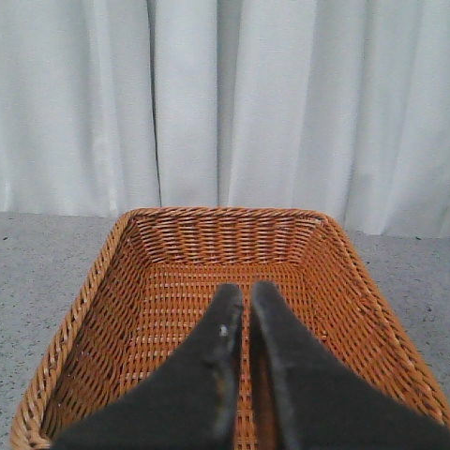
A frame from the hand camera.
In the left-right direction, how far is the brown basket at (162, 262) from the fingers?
88 mm to the left
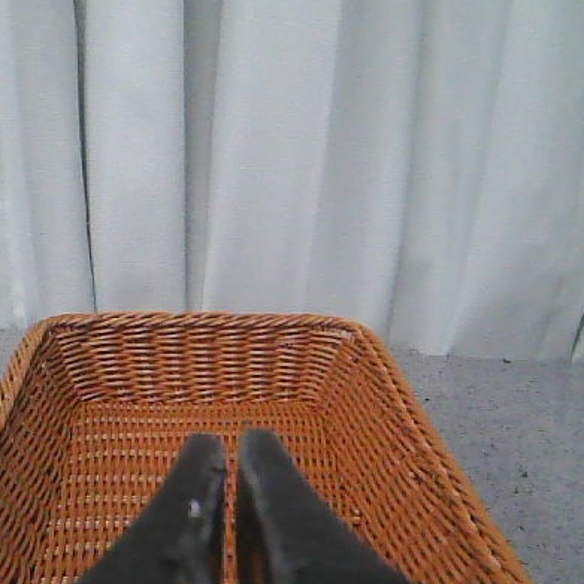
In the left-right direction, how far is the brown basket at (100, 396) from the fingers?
86 mm to the left
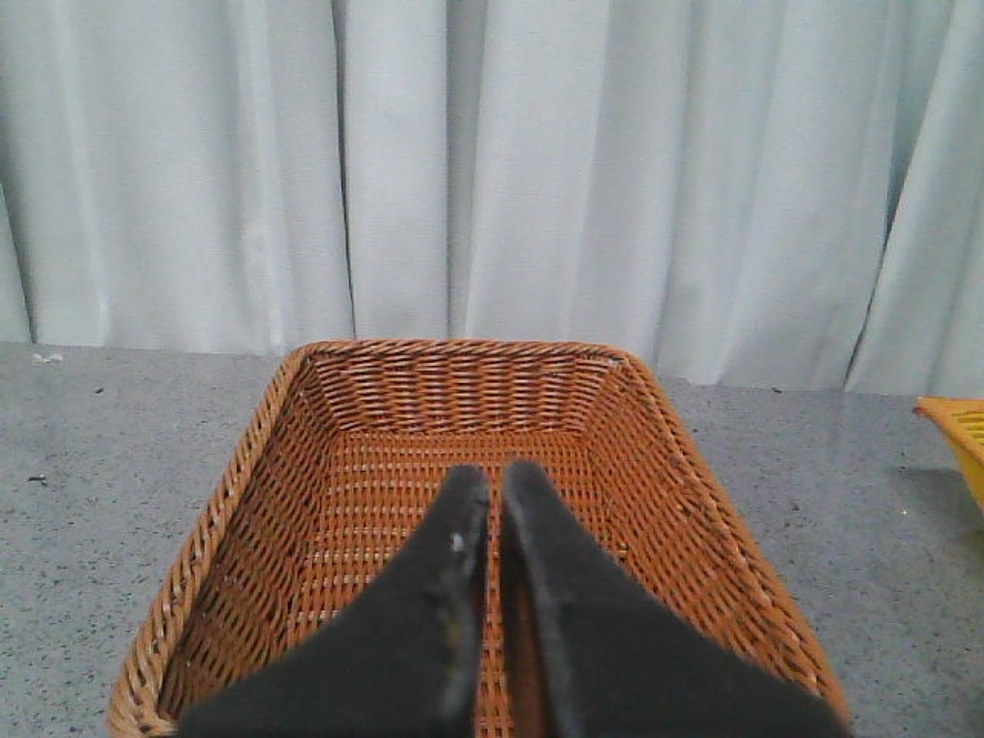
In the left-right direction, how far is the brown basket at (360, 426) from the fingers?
86 mm to the left
